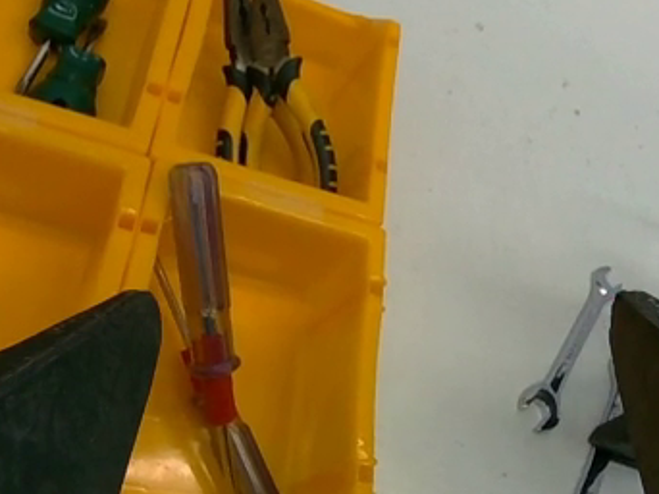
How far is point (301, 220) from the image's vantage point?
366 mm

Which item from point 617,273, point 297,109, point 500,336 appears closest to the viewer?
point 297,109

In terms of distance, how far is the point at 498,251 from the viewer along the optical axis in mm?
510

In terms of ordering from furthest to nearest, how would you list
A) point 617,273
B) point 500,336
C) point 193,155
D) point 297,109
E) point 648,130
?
point 648,130, point 617,273, point 500,336, point 297,109, point 193,155

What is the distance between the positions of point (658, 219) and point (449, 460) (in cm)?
29.4

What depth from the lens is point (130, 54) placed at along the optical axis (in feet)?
1.459

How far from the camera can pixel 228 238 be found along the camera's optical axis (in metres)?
0.383

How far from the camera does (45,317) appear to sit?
37.6cm

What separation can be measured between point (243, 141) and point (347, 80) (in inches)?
3.52

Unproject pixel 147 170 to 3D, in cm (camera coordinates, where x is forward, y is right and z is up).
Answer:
(34.1, -7.9, 3.4)

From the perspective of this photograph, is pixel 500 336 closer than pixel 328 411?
No

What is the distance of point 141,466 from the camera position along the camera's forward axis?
0.366 meters

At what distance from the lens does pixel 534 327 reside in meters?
0.497

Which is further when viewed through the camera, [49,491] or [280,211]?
[280,211]

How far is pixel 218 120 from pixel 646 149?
38.1 cm

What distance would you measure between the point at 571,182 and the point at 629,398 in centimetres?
45.9

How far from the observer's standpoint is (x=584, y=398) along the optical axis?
1.612ft

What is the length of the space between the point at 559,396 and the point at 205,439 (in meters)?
0.235

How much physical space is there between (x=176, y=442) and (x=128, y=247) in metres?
0.107

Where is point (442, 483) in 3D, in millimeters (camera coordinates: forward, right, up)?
(427, 65, -134)

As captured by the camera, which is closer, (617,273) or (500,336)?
(500,336)

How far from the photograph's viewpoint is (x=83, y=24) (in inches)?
16.71

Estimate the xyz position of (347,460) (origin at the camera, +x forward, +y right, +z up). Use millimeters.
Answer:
(336, 9, -94)
